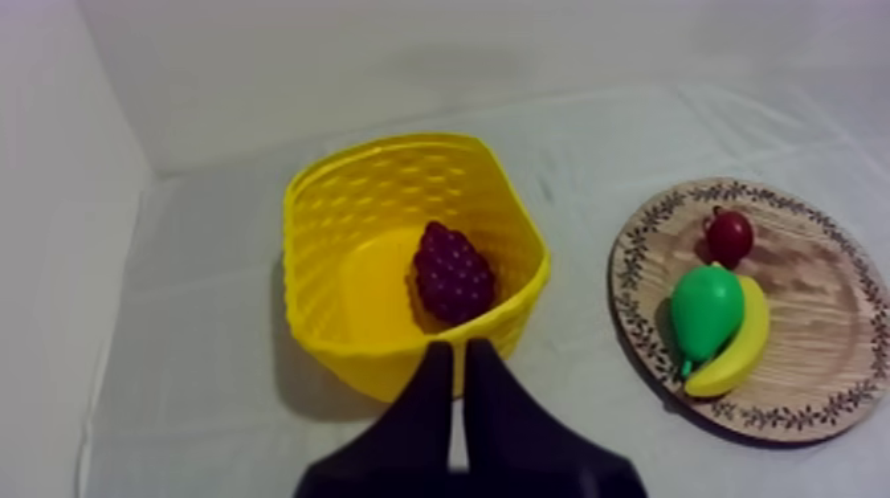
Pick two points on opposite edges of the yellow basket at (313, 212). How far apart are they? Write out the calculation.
Actual size ≈ 19.4 cm
Edge pixels: (286, 306), (528, 214)
Size in pixels = √((528 - 286)² + (306 - 214)²) = 259 px
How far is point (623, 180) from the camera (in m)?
0.569
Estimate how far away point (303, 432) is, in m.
0.398
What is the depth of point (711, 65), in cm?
70.5
